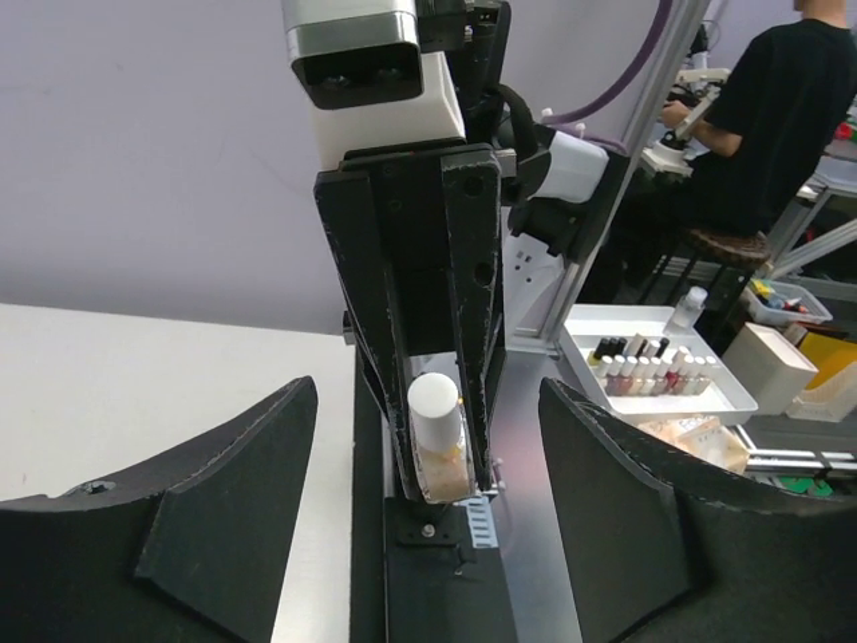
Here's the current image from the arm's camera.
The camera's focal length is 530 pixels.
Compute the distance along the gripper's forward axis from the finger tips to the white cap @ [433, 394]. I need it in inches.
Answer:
Around 0.3 inches to go.
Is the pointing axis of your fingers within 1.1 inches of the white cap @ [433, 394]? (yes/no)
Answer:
Yes
